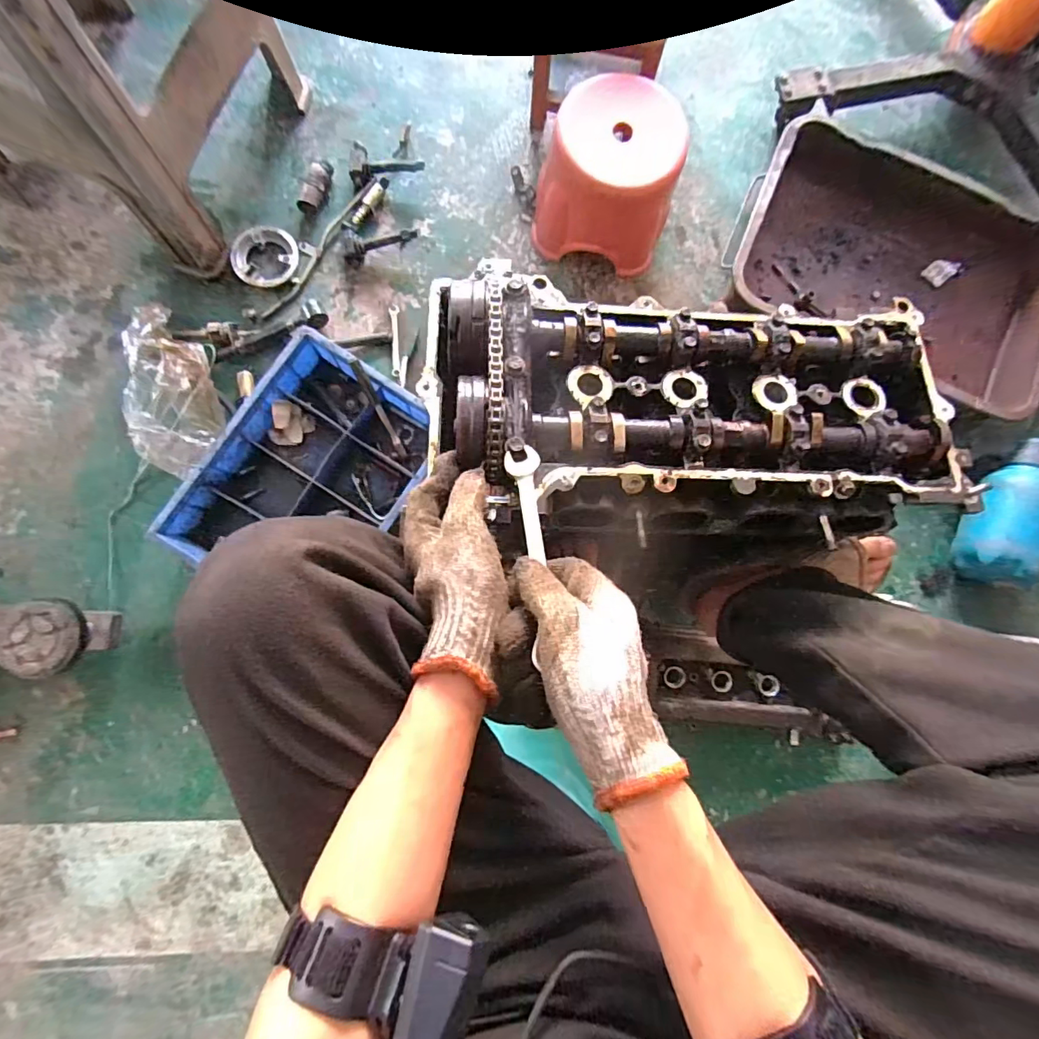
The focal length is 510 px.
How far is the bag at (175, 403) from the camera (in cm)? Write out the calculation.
Opposite edges: (138, 307), (191, 474)
Physical size ~ 31.1 cm
Apparent size = sqrt((191 - 138)**2 + (474 - 307)**2) = 175 px
Depth = focal length * physical size / apparent size = 510 * 31.1 / 175 = 90.6 cm
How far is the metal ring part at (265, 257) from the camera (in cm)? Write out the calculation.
Opposite edges: (229, 257), (301, 257)
Physical size ~ 14.0 cm
Apparent size = 301 - 229 = 72 px
Depth = focal length * physical size / apparent size = 510 * 14.0 / 72 = 99.2 cm
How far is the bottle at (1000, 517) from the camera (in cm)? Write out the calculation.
Opposite edges: (1028, 438), (1028, 582)
Physical size ~ 28.2 cm
Apparent size = 582 - 438 = 144 px
Depth = focal length * physical size / apparent size = 510 * 28.2 / 144 = 99.9 cm
